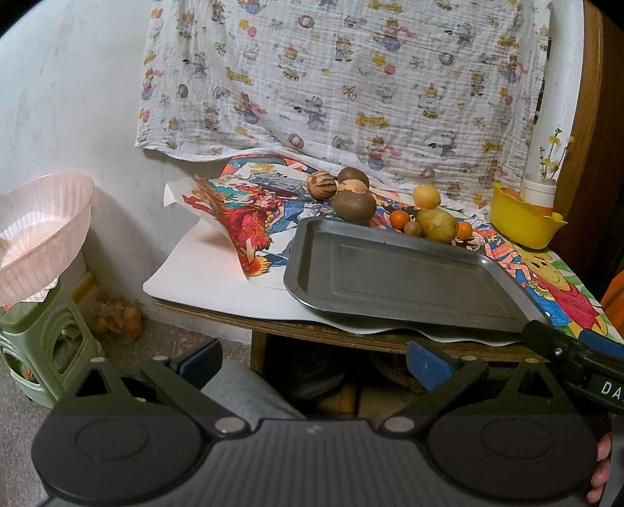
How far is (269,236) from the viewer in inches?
13.46

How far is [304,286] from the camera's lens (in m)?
0.251

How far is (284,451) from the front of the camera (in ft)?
0.164

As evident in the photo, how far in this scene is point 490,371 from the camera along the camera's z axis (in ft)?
0.274

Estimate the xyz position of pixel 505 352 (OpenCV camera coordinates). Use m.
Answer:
(0.197, 0.085, 0.244)

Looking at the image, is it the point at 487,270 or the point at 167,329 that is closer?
the point at 487,270

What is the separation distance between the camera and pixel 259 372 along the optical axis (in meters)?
0.367

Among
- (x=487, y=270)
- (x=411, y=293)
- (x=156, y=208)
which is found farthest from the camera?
(x=156, y=208)

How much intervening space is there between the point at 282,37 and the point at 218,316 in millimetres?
593

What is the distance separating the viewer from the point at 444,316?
0.780 ft

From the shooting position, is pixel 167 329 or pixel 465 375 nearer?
pixel 465 375

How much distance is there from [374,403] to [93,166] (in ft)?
3.239

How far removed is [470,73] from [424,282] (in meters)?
0.536

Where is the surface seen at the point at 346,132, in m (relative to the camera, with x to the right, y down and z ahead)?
(0.068, -0.299, 0.574)

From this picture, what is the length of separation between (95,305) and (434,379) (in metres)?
1.115

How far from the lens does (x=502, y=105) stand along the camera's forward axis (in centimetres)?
50.0

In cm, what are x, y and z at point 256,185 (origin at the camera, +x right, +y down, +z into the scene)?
(-9.8, -14.1, 46.0)

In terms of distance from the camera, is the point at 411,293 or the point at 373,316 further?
the point at 411,293

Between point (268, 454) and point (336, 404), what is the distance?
485 mm

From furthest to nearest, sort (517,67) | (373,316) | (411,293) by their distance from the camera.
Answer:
(517,67), (411,293), (373,316)

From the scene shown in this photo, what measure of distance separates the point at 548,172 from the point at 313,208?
0.569 meters

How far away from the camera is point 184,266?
260 millimetres

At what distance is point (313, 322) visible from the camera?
0.768 ft
